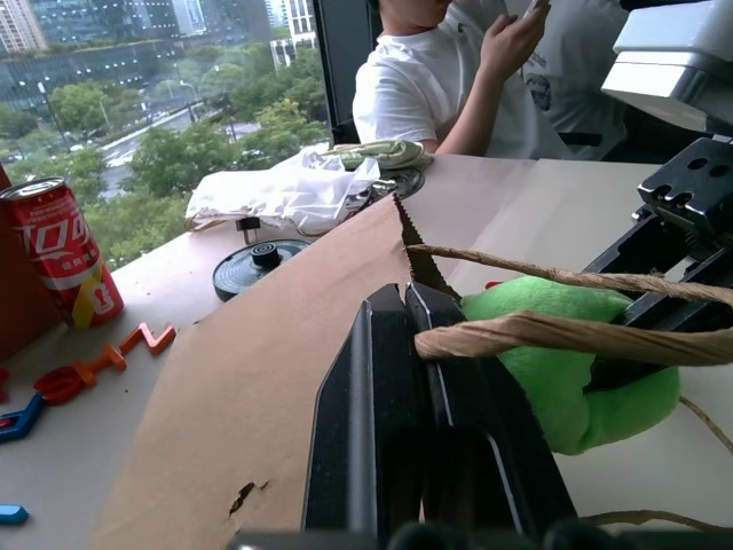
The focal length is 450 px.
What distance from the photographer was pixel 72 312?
1.445ft

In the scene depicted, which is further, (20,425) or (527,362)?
(20,425)

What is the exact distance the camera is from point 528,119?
2.950 feet

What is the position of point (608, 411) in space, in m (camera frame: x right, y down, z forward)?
(0.073, 0.042, 0.141)

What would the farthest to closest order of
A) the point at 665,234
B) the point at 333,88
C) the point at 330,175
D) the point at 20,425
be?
the point at 333,88
the point at 330,175
the point at 20,425
the point at 665,234

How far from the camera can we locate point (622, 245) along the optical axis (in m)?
0.174

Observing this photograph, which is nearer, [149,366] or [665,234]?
[665,234]

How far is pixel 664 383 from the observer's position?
0.143m

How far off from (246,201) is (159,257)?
0.133m

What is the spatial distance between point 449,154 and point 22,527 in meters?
0.784

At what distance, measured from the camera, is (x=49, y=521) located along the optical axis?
10.17 inches

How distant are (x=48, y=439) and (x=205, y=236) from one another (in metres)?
0.328

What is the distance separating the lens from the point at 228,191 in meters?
0.626

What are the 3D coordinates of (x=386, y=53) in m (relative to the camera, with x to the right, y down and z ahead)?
(0.026, -0.455, 0.911)

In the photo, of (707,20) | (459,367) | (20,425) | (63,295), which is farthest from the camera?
(63,295)

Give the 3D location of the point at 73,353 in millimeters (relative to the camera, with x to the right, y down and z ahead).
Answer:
(-283, 72, 419)

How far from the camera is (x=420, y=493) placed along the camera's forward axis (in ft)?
0.215

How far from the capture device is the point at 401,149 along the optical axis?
73.9 centimetres

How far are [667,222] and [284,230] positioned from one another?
18.57 inches

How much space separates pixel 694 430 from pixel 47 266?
1.684 feet

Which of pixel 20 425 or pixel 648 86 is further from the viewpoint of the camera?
pixel 20 425

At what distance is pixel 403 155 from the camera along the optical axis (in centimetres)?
73.1

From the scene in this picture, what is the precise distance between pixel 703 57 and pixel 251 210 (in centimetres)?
52.3
